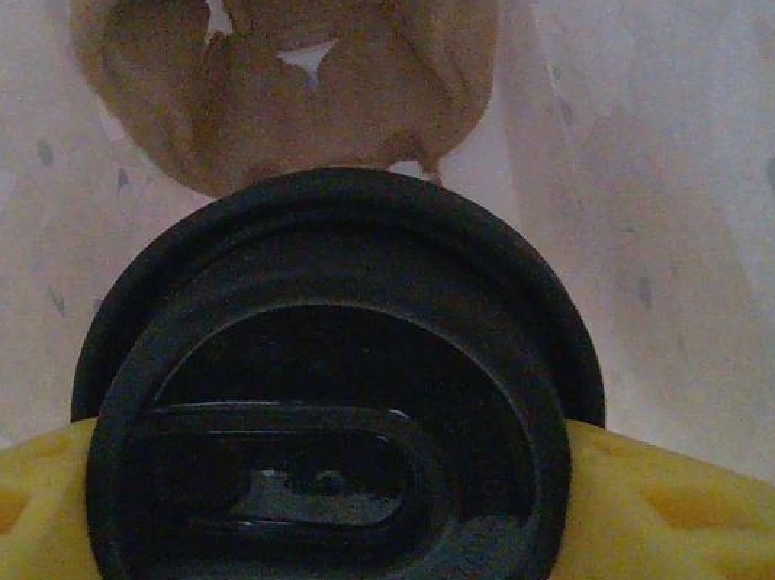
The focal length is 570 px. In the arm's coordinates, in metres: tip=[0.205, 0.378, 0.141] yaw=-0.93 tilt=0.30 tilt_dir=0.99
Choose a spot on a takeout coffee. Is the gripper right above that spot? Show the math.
Takeout coffee: pixel (338, 389)
Going straight down, the gripper lands at: (339, 450)
Offset right in the picture ≈ 0.001 m
Offset up in the picture ≈ 0.017 m
Picture right, in the arm's axes = (cos(yaw), sin(yaw)) = (cos(-0.93), sin(-0.93)) = (0.598, -0.802)
Picture up, in the arm's axes = (-sin(yaw), cos(yaw)) = (0.802, 0.598)
Move = offset right × picture right + offset up × picture up = 0.001 × (0.598, -0.802) + 0.017 × (0.802, 0.598) = (0.014, 0.009) m
Target = tip + move = (0.205, 0.378) + (0.014, 0.009) = (0.219, 0.387) m
Distance to move = √(0.014² + 0.009²) = 0.017 m
Lined up (within 0.02 m)? 0.017 < 0.02, so yes
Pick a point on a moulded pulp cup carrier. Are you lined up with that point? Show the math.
Moulded pulp cup carrier: pixel (289, 55)
Going straight down, the gripper lands at: (339, 450)
Offset right in the picture ≈ -0.026 m
Offset up in the picture ≈ 0.077 m
Picture right, in the arm's axes = (cos(yaw), sin(yaw)) = (cos(-0.93), sin(-0.93)) = (0.598, -0.802)
Picture up, in the arm's axes = (-sin(yaw), cos(yaw)) = (0.802, 0.598)
Move = offset right × picture right + offset up × picture up = -0.026 × (0.598, -0.802) + 0.077 × (0.802, 0.598) = (0.046, 0.067) m
Target = tip + move = (0.205, 0.378) + (0.046, 0.067) = (0.251, 0.445) m
Distance to move = √(0.046² + 0.067²) = 0.081 m
Lined up (within 0.02 m)? 0.081 ≥ 0.02, so no
